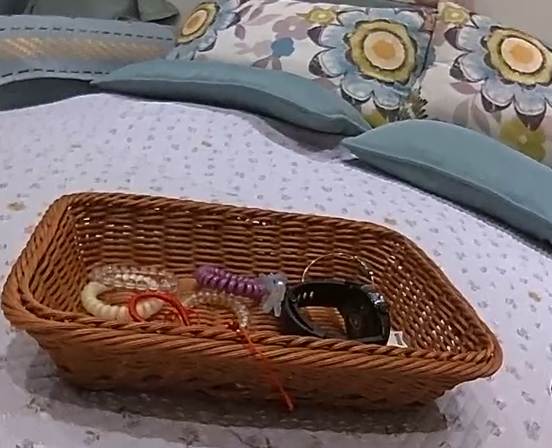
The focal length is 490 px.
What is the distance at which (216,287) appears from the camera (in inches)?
12.65

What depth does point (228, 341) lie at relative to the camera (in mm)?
220

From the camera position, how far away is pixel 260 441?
241 mm

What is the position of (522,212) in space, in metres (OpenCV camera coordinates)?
(0.413, -0.039, 0.746)

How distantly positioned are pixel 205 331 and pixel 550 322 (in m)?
0.49

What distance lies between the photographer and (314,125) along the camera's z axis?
889 millimetres

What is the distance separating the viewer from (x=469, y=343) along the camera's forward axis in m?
0.30

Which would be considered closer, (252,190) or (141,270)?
(141,270)

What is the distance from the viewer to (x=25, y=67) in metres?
1.04

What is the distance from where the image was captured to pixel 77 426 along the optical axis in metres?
0.21

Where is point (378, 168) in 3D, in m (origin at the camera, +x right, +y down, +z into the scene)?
(0.191, -0.106, 0.894)

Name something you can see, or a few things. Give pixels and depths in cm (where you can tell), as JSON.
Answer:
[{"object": "red cord", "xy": [279, 388]}, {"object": "black watch", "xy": [341, 310], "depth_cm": 33.5}, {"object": "purple coil band", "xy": [226, 281]}, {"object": "brown wicker basket", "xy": [445, 293], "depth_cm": 34.0}]

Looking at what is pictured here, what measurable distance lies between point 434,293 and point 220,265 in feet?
0.55

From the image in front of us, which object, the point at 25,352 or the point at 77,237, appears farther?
the point at 77,237

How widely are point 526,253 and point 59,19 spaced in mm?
1201

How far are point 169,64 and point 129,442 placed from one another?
1.07m

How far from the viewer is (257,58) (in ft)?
3.87

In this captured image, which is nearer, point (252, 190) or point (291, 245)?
point (291, 245)
